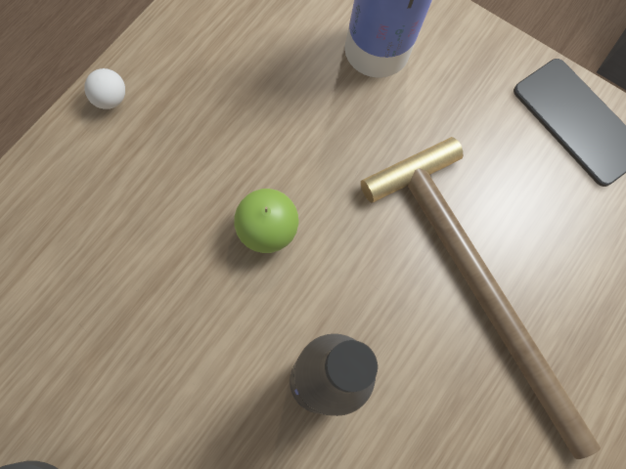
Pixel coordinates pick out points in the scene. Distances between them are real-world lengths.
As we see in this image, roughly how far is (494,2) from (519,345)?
1.584 m

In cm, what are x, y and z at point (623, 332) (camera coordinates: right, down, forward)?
(31.1, 9.9, 60.1)

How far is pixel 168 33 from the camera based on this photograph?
665 mm

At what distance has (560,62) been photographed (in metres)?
0.679

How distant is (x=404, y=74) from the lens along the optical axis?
0.670 m

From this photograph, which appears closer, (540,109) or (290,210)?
(290,210)

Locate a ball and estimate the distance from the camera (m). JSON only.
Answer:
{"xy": [105, 88], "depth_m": 0.596}

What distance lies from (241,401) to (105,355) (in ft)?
0.464

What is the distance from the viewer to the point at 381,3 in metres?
0.552

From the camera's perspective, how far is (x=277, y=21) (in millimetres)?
680

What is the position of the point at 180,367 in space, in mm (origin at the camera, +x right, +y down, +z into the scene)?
(-130, 131, 559)

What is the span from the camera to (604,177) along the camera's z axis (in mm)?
641

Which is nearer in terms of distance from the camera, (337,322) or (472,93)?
(337,322)

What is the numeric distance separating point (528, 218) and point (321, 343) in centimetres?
32.0

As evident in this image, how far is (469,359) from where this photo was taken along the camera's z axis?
58.2cm

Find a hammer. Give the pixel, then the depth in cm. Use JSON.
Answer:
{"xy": [483, 284], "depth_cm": 57.9}

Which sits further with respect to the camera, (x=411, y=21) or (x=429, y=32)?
(x=429, y=32)

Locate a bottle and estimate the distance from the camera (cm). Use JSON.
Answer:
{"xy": [341, 371], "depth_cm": 34.3}

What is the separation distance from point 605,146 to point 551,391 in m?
0.279

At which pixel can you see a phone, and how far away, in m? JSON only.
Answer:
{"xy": [581, 122], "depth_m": 0.658}

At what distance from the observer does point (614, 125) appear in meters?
0.660
